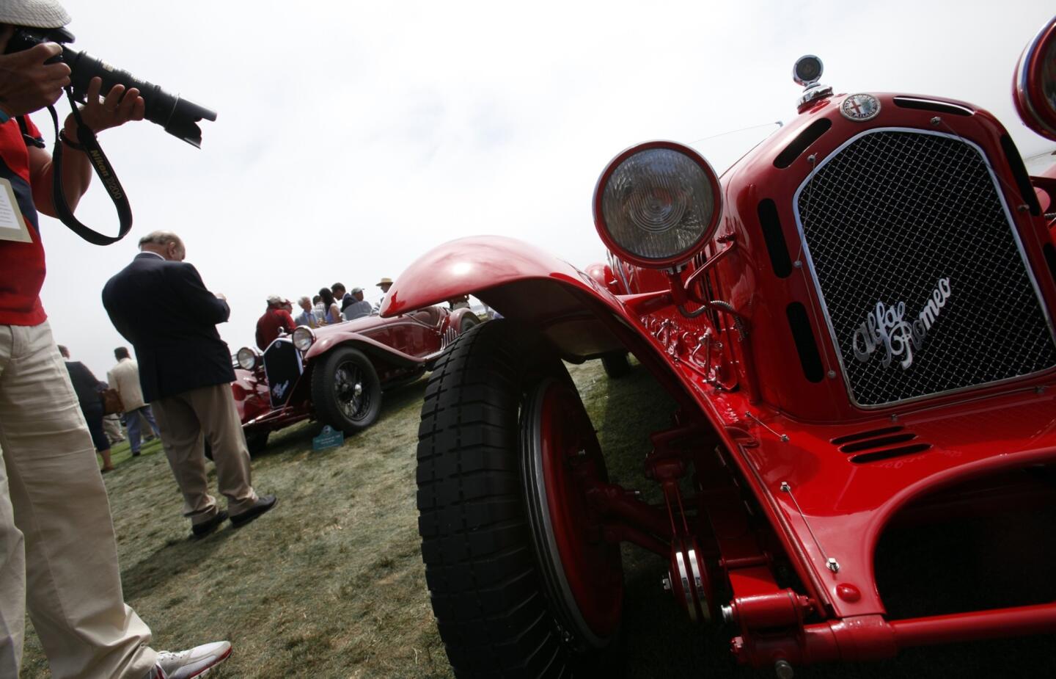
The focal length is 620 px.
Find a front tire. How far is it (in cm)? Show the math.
Position in the image: (512, 510)
Edges: (487, 323), (534, 674)
Span in pixels = sqrt((534 - 487)^2 + (674 - 323)^2) = 354 px
Physical span ≈ 73.2 cm
Depth = focal length * physical span / span in pixels = 620 * 73.2 / 354 = 128.2 cm
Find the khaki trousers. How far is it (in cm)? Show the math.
Position in the image: (190, 448)
Edges: (189, 391), (232, 513)
Span in pixels = sqrt((232 - 189)^2 + (513 - 391)^2) = 129 px
Physical span ≈ 67.0 cm
Depth = focal length * physical span / span in pixels = 620 * 67.0 / 129 = 322.0 cm
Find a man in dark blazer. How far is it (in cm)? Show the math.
Position in the image: (185, 376)
Edges: (145, 236), (233, 523)
Span in pixels = sqrt((233 - 145)^2 + (523 - 236)^2) = 300 px
Physical span ≈ 153.1 cm
Depth = focal length * physical span / span in pixels = 620 * 153.1 / 300 = 316.4 cm
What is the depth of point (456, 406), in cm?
135.1
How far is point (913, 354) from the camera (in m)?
1.504
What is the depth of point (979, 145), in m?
1.491
